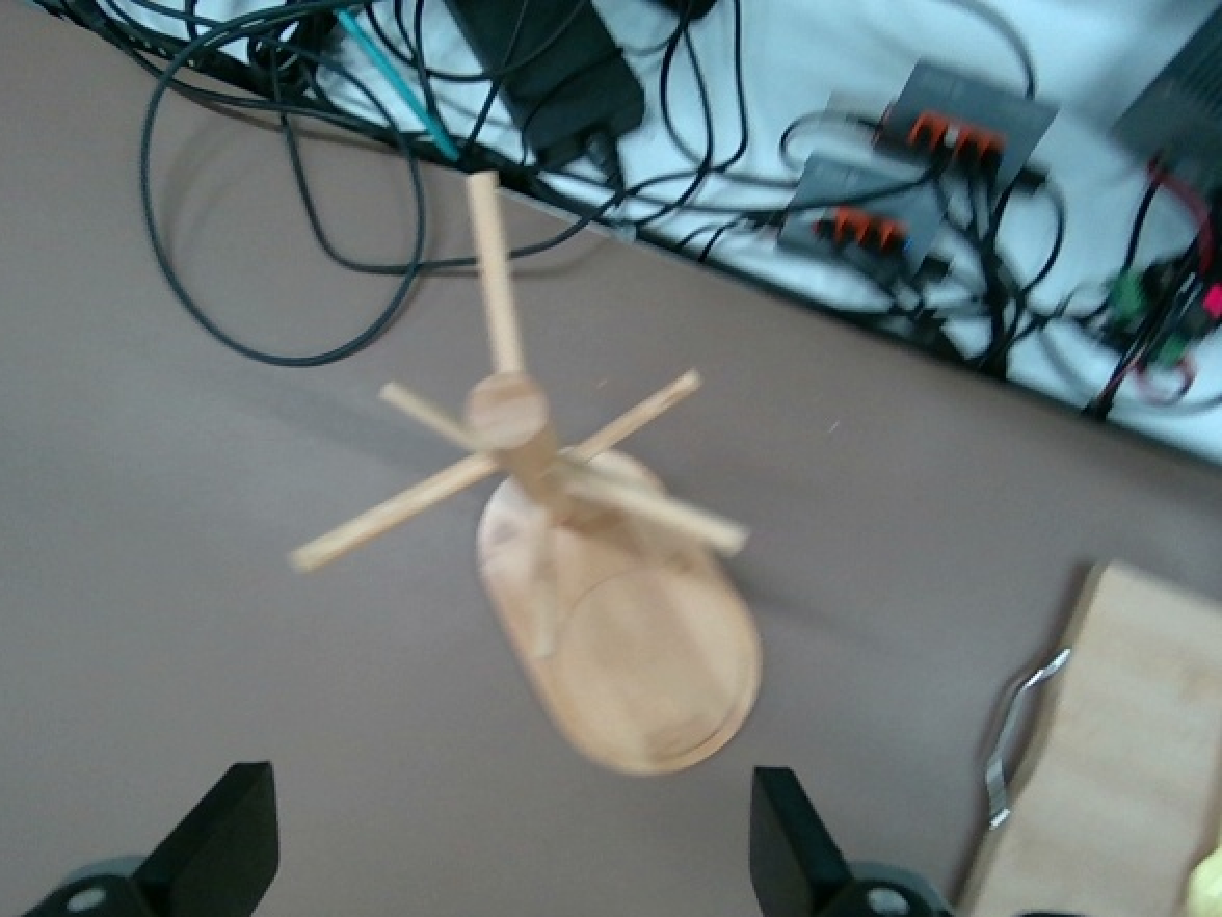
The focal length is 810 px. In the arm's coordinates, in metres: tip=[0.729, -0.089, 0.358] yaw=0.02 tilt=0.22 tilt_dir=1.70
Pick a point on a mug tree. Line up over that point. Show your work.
Mug tree: at (599, 583)
Where the gripper would land: (564, 680)
Offset right in the image ≈ 0.024 m
Offset up in the image ≈ 0.061 m
Image right, in the arm's axes = (cos(yaw), sin(yaw)) = (cos(0.02), sin(0.02)) = (1.000, 0.020)
Image up, in the arm's axes = (-sin(yaw), cos(yaw)) = (-0.020, 1.000)
Move = offset right · image right + offset up · image up = 0.024 · (1.000, 0.020) + 0.061 · (-0.020, 1.000) = (0.023, 0.061) m
Target = tip + move = (0.729, -0.089) + (0.023, 0.061) = (0.752, -0.028) m
Distance to move = √(0.023² + 0.061²) = 0.065 m
Lined up already (within 0.02 m)? 0.065 ≥ 0.02, so no
